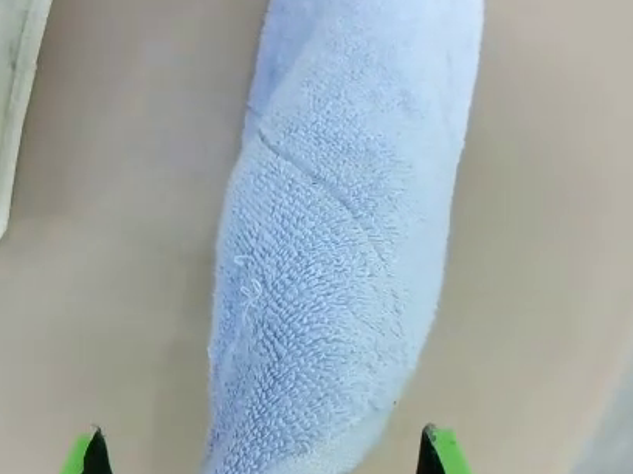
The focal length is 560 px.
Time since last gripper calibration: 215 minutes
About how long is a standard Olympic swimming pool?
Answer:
A standard Olympic swimming pool is 50 metres long.
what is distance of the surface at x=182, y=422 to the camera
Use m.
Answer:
0.295 meters.
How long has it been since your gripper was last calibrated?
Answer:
215 minutes
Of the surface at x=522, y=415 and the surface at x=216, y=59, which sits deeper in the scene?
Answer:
The surface at x=522, y=415.
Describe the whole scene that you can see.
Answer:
A light blue terry towel, folded or rolled into a long shape, lies on a plain beige surface. Green and black gripper tips show at the bottom left and bottom right, on either side of the towel. Part of a pale object with a straight edge is visible at the upper left.
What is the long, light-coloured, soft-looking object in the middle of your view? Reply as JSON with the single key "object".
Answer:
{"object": "towel"}
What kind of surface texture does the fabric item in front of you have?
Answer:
Looped, fluffy terry texture
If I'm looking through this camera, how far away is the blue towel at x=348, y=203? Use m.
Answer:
0.137 meters.
